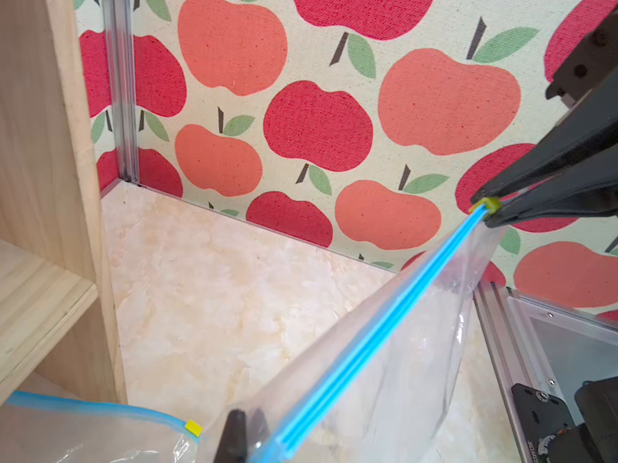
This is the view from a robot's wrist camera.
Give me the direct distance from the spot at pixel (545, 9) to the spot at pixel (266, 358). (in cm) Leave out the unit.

53.5

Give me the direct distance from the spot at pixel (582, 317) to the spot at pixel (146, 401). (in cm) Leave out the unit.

77.1

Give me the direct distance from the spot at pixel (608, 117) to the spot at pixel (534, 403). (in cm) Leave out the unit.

47.8

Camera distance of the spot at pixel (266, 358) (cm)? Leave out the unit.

44.5

